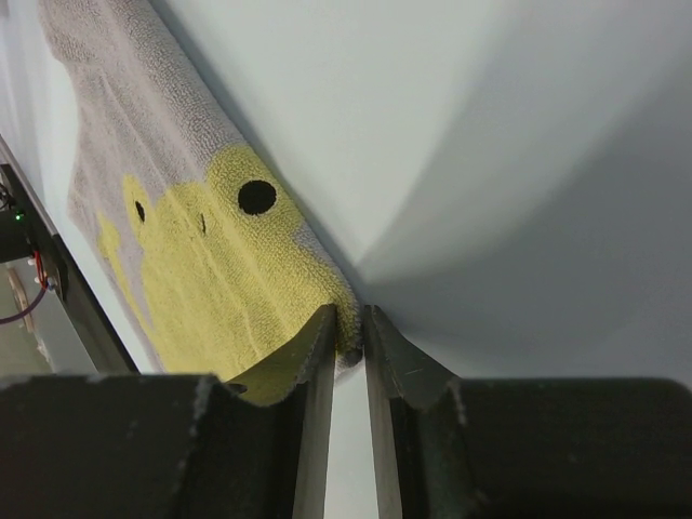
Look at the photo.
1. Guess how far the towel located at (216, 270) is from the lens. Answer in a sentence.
The towel located at (216, 270) appears at a camera distance of 198 millimeters.
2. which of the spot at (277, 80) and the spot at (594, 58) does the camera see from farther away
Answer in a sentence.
Depth comparison of the spot at (277, 80) and the spot at (594, 58): the farther is the spot at (277, 80).
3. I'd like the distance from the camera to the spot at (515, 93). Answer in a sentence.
From the viewpoint of this photo, the spot at (515, 93) is 93 millimeters away.
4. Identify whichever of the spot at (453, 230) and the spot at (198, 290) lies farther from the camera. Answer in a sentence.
Given the spot at (453, 230) and the spot at (198, 290), the farther one from the lens is the spot at (198, 290).
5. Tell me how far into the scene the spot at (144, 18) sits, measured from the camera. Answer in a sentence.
The spot at (144, 18) is at a depth of 178 millimeters.
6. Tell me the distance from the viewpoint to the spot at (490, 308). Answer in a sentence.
From the viewpoint of this photo, the spot at (490, 308) is 115 millimeters away.
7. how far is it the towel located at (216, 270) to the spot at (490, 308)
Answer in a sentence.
Between the towel located at (216, 270) and the spot at (490, 308), the distance is 131 millimeters.
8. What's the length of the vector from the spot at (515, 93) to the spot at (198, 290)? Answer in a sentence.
Measured in 3D, the distance from the spot at (515, 93) to the spot at (198, 290) is 181 millimeters.
